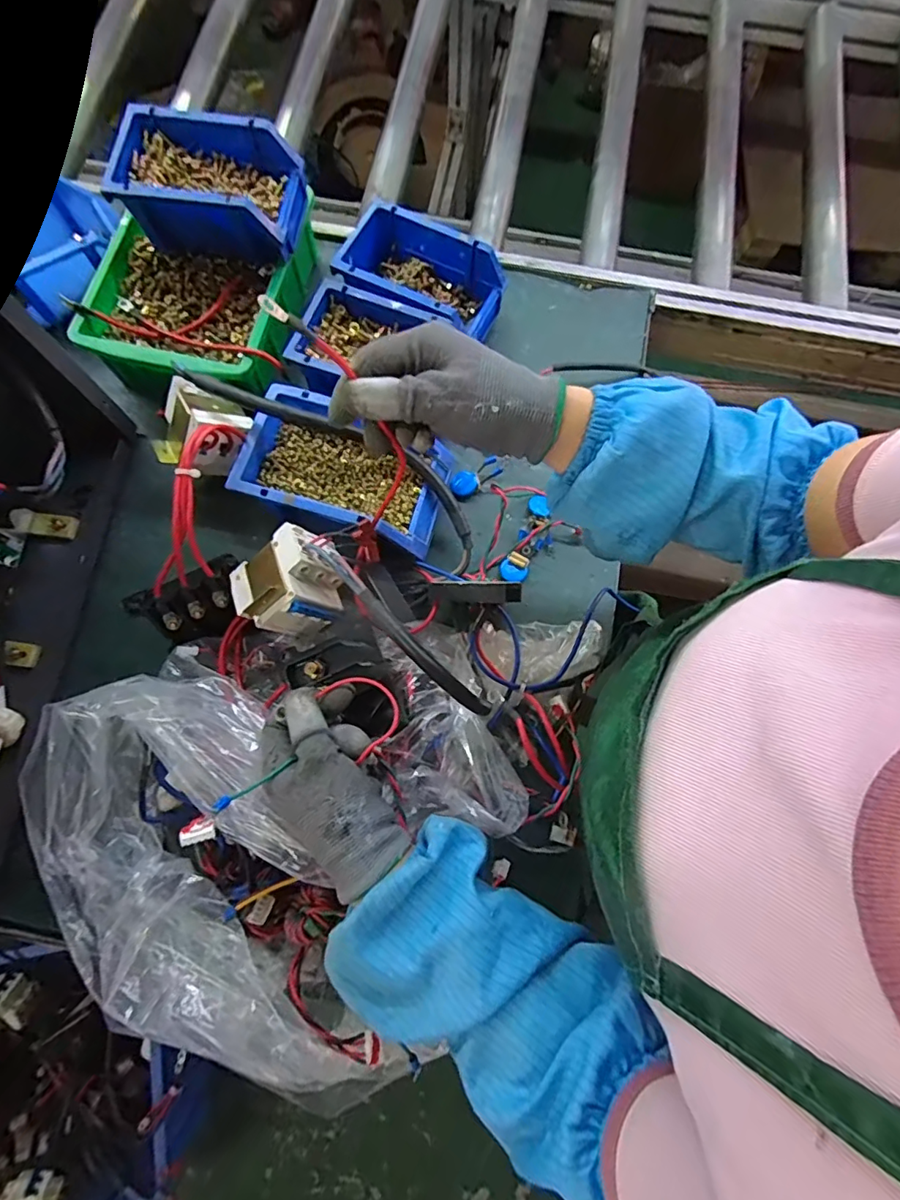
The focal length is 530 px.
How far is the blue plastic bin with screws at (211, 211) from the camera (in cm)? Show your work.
Edges: (105, 169), (308, 198)
Physical size ≈ 20.1 cm
Apparent size = √((308 - 105)² + (198 - 169)²) = 205 px
Distance = focal length × physical size / apparent size = 530 × 20.1 / 205 = 52.0 cm
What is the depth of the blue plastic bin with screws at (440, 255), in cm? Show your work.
Edges: (347, 237), (500, 304)
Physical size ≈ 17.9 cm
Apparent size = √((500 - 347)² + (304 - 237)²) = 167 px
Distance = focal length × physical size / apparent size = 530 × 17.9 / 167 = 56.8 cm
